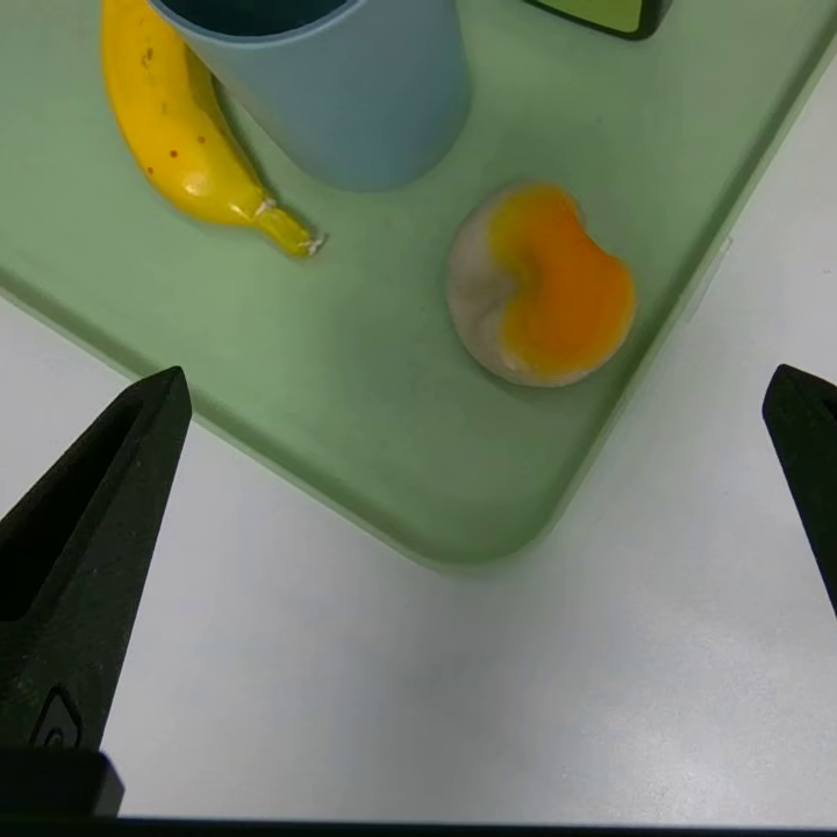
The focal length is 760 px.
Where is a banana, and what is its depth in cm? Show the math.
Pixel: (157, 79)
Endpoints: (143, 172), (224, 116)
Span in pixels = sqrt((224 - 143)^2 + (172 - 116)^2) = 98 px
True span: about 3.3 cm
Depth = focal length * true span / span in pixels = 760 * 3.3 / 98 = 25.6 cm
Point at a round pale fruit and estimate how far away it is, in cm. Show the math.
Pixel: (539, 294)
Endpoints: (472, 214), (594, 369)
Span in pixels = sqrt((594 - 472)^2 + (369 - 214)^2) = 197 px
True span: about 5.7 cm
Depth = focal length * true span / span in pixels = 760 * 5.7 / 197 = 22.0 cm
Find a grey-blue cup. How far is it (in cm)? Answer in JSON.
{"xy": [349, 85], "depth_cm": 18.6}
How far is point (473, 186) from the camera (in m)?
0.258
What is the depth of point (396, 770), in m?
0.249
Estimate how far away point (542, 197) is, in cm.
20.6
